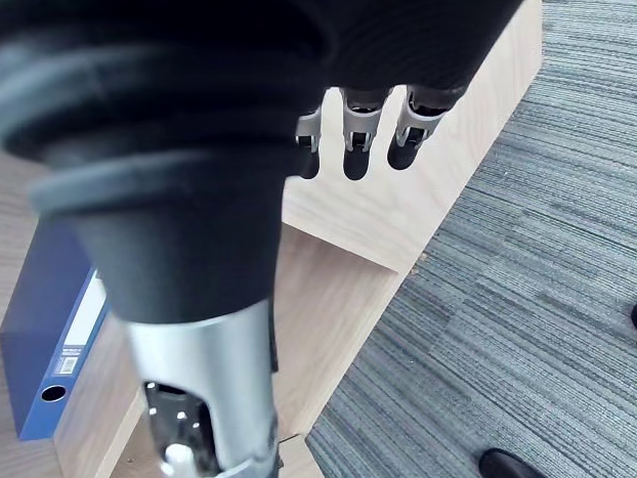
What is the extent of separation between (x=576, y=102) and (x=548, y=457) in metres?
0.59

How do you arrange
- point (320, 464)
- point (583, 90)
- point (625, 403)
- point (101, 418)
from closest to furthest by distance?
point (101, 418)
point (625, 403)
point (583, 90)
point (320, 464)

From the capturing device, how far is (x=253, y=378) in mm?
59

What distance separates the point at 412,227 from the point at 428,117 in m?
0.41

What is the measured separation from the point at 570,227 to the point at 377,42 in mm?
601

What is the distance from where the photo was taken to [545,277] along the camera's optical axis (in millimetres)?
516

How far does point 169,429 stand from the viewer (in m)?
0.06

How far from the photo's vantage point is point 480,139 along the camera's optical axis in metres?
0.56

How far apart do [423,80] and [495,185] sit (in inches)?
23.54

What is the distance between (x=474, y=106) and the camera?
47.8cm

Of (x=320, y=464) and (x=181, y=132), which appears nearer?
(x=181, y=132)

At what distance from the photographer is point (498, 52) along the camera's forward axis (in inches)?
17.38

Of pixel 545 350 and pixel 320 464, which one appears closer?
pixel 545 350

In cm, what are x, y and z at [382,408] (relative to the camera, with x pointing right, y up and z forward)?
(12.8, -34.0, 60.6)

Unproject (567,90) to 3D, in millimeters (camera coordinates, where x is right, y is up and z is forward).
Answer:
(444, 264, 565)

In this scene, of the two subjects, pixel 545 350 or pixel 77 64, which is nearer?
pixel 77 64

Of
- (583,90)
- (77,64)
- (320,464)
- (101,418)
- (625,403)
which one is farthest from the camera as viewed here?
(320,464)

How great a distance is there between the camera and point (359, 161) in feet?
0.64

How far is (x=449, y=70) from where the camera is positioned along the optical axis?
8.2 cm

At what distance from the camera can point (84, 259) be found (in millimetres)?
355

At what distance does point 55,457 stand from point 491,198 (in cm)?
77.3

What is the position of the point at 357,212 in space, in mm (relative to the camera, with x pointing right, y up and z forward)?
(49, 33, 384)

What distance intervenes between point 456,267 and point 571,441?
1.012 feet
